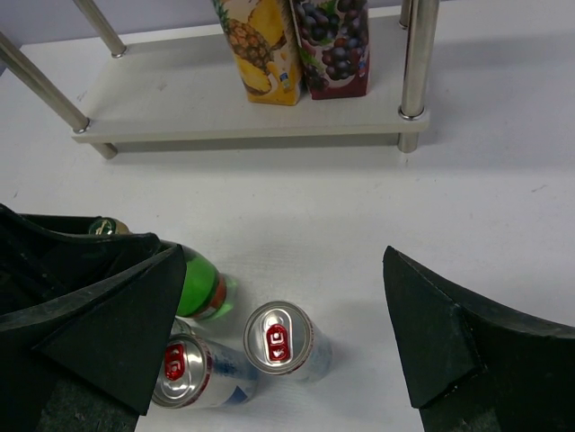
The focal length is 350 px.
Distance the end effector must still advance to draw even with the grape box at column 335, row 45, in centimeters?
Around 29 cm.
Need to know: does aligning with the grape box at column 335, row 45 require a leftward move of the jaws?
No.
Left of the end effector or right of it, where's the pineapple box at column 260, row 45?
Left.
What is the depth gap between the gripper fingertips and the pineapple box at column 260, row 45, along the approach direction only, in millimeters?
Around 295 mm.
